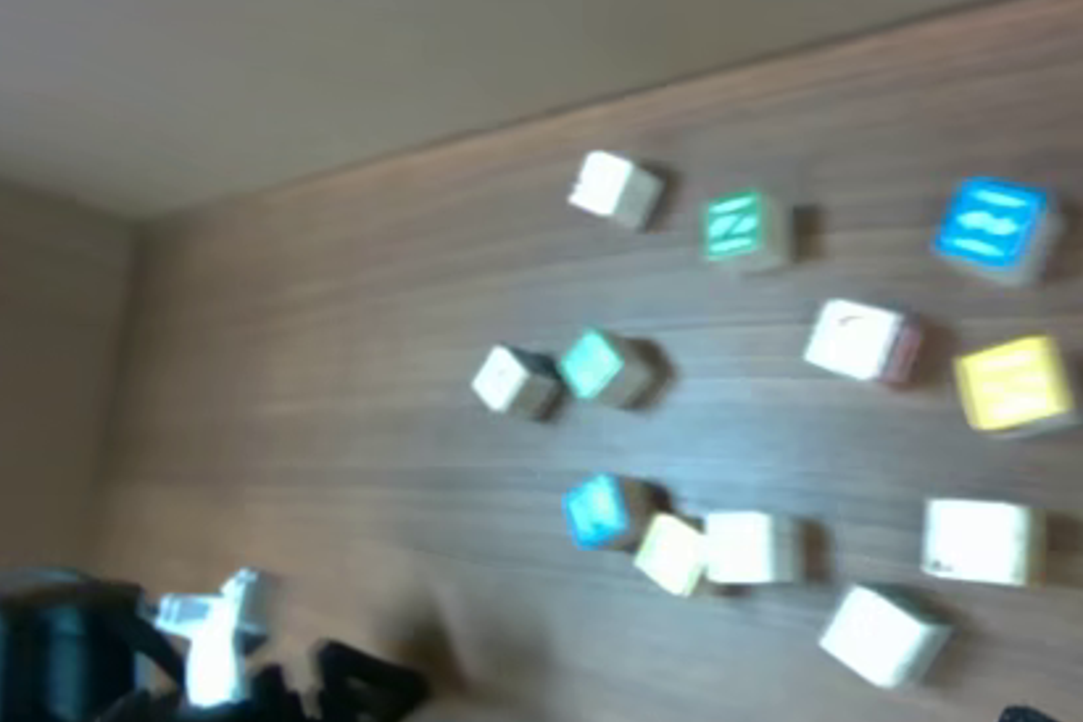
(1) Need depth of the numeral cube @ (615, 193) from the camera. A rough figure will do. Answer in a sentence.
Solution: The depth is 45 centimetres.
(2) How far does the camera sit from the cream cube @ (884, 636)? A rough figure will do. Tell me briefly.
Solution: 33 centimetres or so.
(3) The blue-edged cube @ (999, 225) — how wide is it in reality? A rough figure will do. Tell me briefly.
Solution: Just about 4 centimetres.
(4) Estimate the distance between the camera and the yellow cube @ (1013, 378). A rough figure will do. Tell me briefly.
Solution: Around 31 centimetres.
